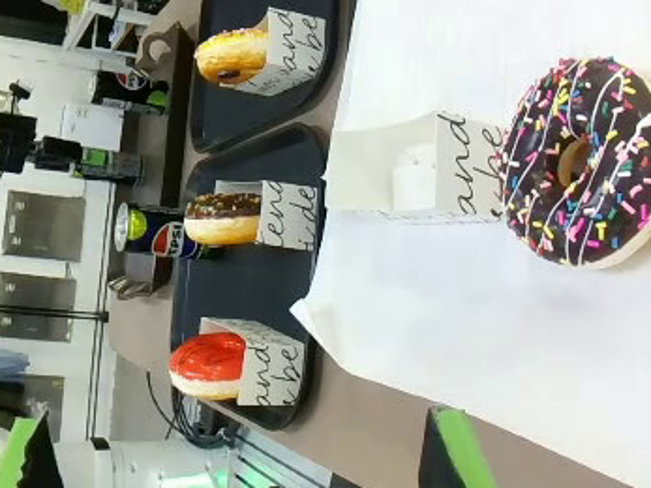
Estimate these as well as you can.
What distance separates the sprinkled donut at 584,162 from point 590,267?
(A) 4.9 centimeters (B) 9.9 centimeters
(A) 4.9 centimeters
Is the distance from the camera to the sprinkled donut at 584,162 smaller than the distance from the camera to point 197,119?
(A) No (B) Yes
(B) Yes
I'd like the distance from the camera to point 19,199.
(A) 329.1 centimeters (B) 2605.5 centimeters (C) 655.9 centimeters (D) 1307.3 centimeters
(A) 329.1 centimeters
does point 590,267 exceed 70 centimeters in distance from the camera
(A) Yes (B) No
(B) No
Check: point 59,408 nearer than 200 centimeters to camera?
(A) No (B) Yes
(A) No
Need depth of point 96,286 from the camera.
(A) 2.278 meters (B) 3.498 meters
(B) 3.498 meters
